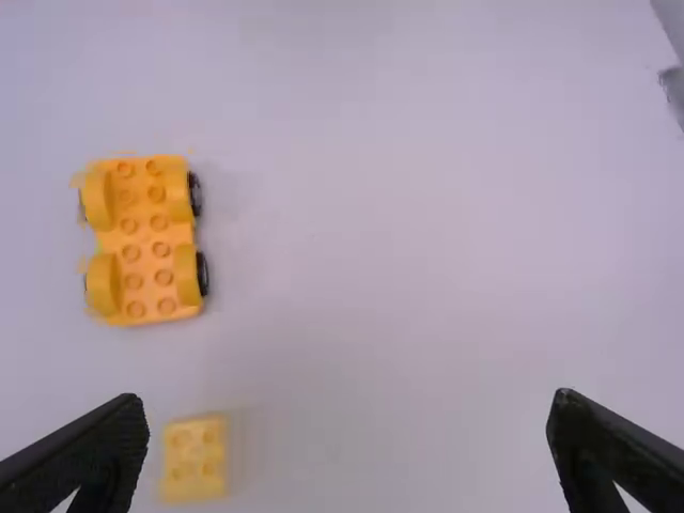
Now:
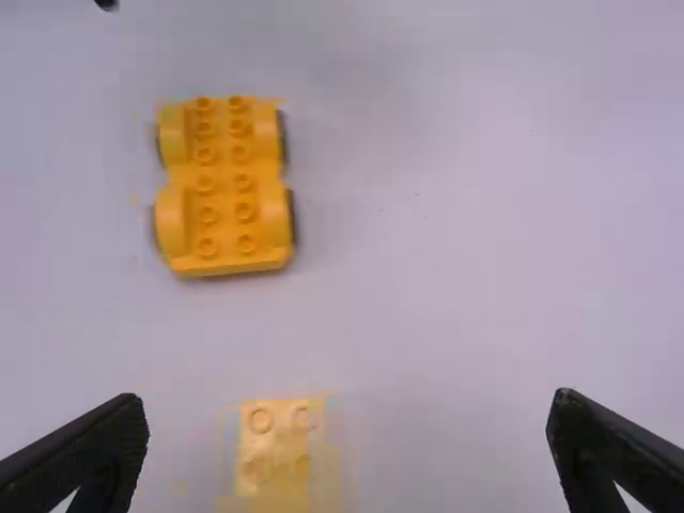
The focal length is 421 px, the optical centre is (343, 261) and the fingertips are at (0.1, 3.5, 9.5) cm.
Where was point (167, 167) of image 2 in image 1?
[94, 232]
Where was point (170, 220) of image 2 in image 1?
[100, 288]
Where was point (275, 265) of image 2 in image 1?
[190, 316]
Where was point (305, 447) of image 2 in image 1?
[215, 457]
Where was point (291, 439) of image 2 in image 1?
[205, 451]
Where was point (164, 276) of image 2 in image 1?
[96, 326]
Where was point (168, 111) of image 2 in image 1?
[91, 177]
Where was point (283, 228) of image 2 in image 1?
[195, 290]
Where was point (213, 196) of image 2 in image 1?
[136, 262]
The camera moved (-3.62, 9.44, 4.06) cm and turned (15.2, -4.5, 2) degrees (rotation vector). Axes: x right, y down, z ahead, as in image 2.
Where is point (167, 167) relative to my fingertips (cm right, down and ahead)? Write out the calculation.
In image 1: (94, 232)
Lens distortion: small
With the camera's turn undone = (94, 232) rotated by (-15.2, 4.5, -2) degrees = (134, 352)
Disparity in y = 352 - 167 = 185 px
Pixels from centre = 352 - 261 = 91 px
Depth = (focal length * move down - pixels from centre * move ahead) / disparity = (421 * 9.44 - 91 * 4.06) / 185 = (3974.24 - 369.46) / 185 = 3604.78 / 185 = 19.5 cm
Right of the camera = (x - centre x) * depth / focal length = (167 - 343) * 19.5 / 421 = -8.2 cm
Down from the camera = (y - centre y) * depth / focal length = (167 - 261) * 19.5 / 421 = -4.4 cm
From the fingertips = (right, down, depth) - fingertips = (-8.2, -4.4, 19.5) - (0.1, 3.5, 9.5) = (-8.3, -7.9, 10.0) cm
If I closed now, would that point be between the fingertips? no
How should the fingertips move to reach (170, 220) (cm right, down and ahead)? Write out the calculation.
In image 1: (100, 288)
Lens distortion: small
With the camera's turn undone = (100, 288) rotated by (-15.2, 4.5, -2) degrees = (133, 410)
Disparity in y = 410 - 220 = 190 px
Pixels from centre = 410 - 261 = 149 px
Depth = (focal length * move down - pixels from centre * move ahead) / disparity = (421 * 9.44 - 149 * 4.06) / 190 = (3974.24 - 604.94) / 190 = 3369.3 / 190 = 17.7 cm
Right of the camera = (x - centre x) * depth / focal length = (170 - 343) * 17.7 / 421 = -7.3 cm
Down from the camera = (y - centre y) * depth / focal length = (220 - 261) * 17.7 / 421 = -1.7 cm
From the fingertips = (right, down, depth) - fingertips = (-7.3, -1.7, 17.7) - (0.1, 3.5, 9.5) = (-7.4, -5.2, 8.2) cm
If I closed now, would that point be between the fingertips? no
